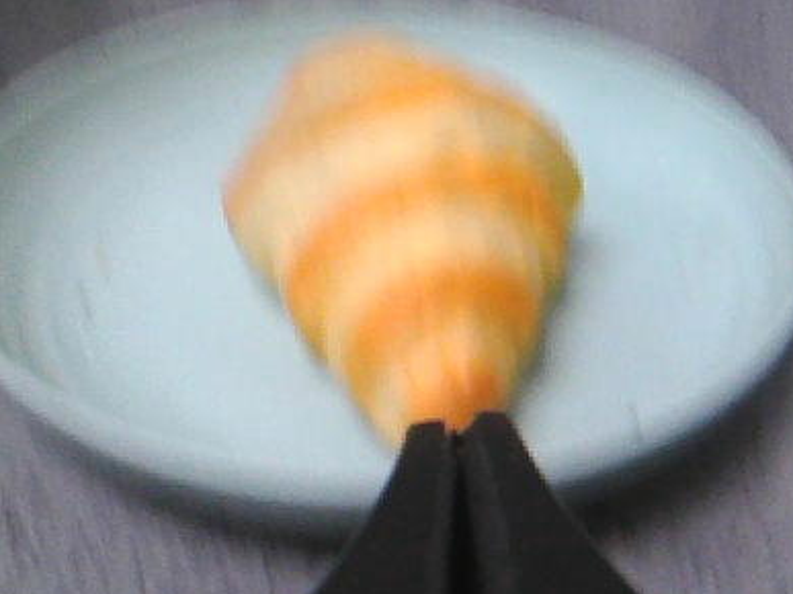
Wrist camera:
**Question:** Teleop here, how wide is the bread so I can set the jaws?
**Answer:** 8.0 centimetres.

